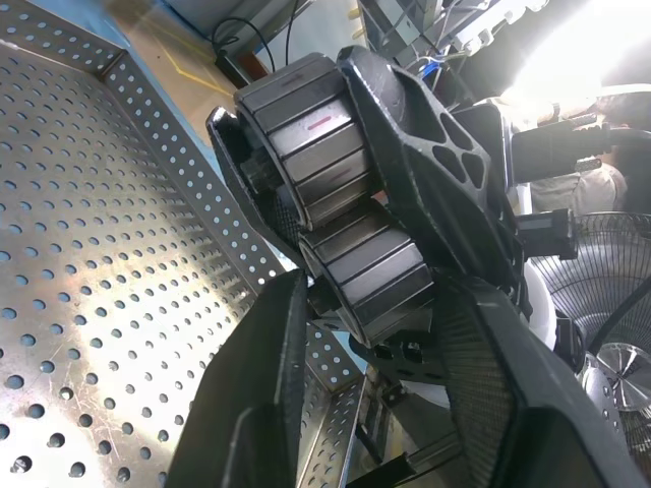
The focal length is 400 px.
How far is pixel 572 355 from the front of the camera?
0.499ft

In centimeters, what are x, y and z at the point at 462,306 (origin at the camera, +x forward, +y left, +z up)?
(7.6, -2.6, -1.1)

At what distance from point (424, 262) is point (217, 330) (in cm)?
23.0

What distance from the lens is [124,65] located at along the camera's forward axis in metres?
0.372

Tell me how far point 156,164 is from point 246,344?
343 mm

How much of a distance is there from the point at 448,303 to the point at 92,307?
0.200 meters

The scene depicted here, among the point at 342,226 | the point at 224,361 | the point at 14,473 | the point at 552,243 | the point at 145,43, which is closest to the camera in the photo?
the point at 224,361

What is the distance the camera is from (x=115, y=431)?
0.601 feet

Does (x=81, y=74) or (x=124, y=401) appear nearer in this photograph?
(x=124, y=401)

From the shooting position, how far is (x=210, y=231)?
14.59 inches

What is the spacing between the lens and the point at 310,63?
0.277 feet

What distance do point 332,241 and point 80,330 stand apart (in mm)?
169

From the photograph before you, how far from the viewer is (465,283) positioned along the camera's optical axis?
0.080 meters

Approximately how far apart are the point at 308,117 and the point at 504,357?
5.7cm

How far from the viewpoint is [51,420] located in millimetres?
163

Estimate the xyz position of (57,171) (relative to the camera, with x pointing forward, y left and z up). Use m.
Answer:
(0.250, 0.170, 0.049)

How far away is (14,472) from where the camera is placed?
14.3cm

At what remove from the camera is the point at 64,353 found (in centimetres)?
18.4

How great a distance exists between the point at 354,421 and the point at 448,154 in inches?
10.44

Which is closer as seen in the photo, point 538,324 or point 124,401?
point 538,324

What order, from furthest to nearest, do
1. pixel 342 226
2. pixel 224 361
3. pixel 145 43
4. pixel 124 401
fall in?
pixel 145 43
pixel 124 401
pixel 342 226
pixel 224 361

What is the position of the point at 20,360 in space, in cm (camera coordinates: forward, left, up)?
(16.7, 12.9, -4.8)

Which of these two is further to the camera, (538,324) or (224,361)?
(538,324)
